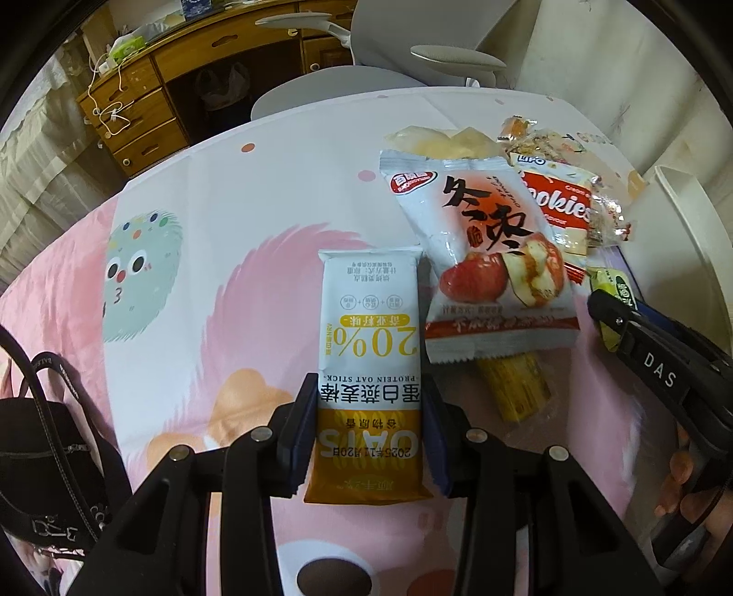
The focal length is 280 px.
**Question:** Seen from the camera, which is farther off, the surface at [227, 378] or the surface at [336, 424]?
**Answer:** The surface at [227, 378].

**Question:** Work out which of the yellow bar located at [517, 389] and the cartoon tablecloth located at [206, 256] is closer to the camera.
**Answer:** The yellow bar.

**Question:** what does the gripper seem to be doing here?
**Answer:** picking up a packaged snack bar

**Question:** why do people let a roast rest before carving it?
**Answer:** resting helps the meat hold on to its juices so less runs out when you cut it.

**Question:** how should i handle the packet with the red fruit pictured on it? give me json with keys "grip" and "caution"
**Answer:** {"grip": "hold it gently by the sides or a sealed edge", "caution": "don't squeeze hard, the wrapper could burst or the contents get crushed"}

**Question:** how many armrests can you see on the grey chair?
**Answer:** two

